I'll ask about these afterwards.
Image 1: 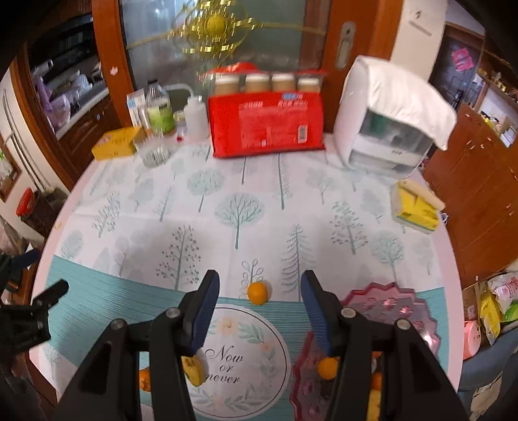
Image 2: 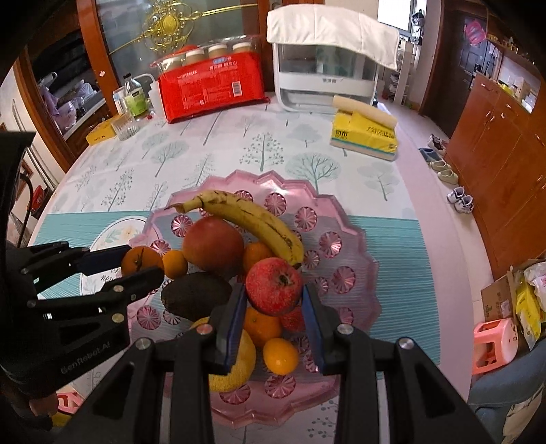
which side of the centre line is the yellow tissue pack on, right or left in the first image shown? left
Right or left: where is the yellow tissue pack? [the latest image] right
